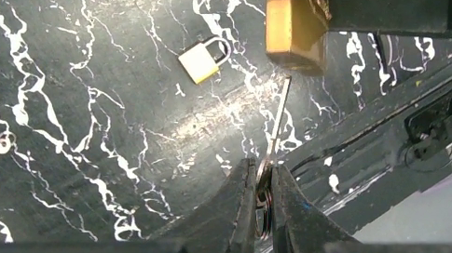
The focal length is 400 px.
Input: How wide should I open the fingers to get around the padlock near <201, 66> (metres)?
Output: 0.037 metres
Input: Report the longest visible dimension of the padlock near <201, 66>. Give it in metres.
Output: 0.057 metres
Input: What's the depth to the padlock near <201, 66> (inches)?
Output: 17.6 inches
